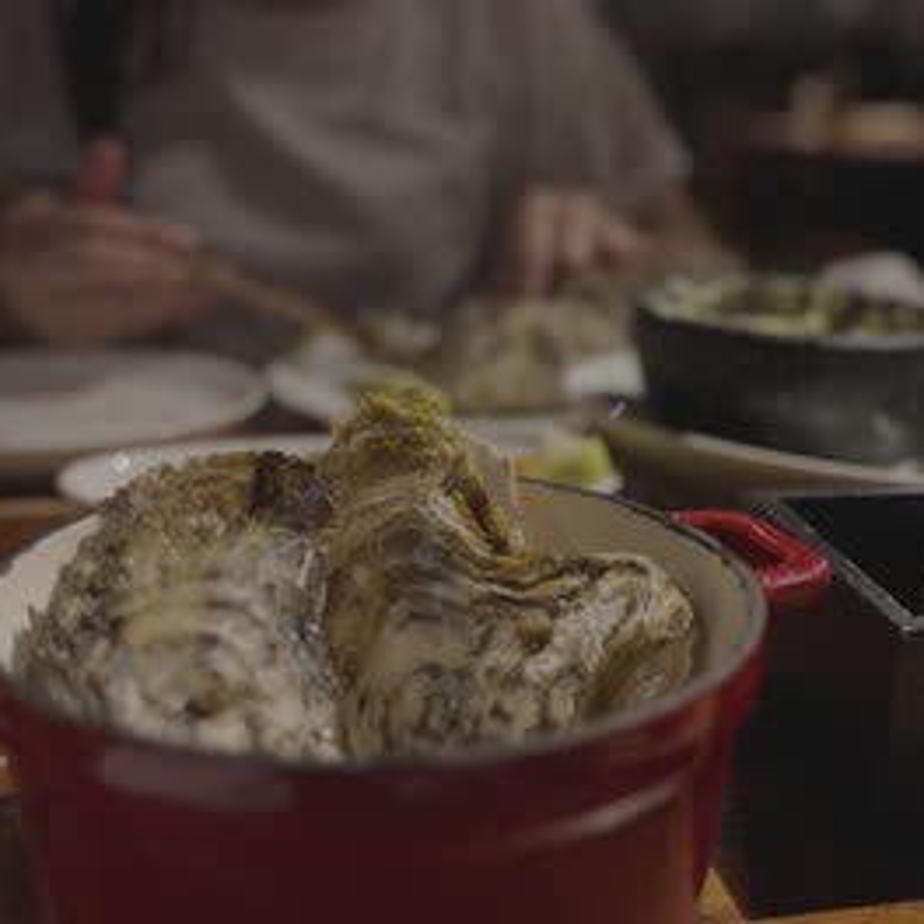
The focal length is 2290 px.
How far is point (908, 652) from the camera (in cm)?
73.6
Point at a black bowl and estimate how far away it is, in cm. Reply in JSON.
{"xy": [799, 379], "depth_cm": 99.8}
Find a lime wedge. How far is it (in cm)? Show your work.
Position in the image: (568, 463)
Endpoints: (516, 467), (610, 460)
Size in the image = sqrt((610 - 516)**2 + (467 - 460)**2) = 94 px
Physical size ~ 4.2 cm
Distance from the camera = focal length * physical size / size in the image = 2290 * 4.2 / 94 = 102.3 cm
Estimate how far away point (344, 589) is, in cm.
67.2
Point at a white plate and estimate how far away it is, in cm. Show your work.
Position in the image: (302, 446)
Endpoints: (64, 467), (617, 481)
Size in the image = sqrt((617 - 64)**2 + (481 - 467)**2) = 553 px
Physical size ~ 24.4 cm
Distance from the camera = focal length * physical size / size in the image = 2290 * 24.4 / 553 = 101.0 cm
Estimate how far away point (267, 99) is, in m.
1.77
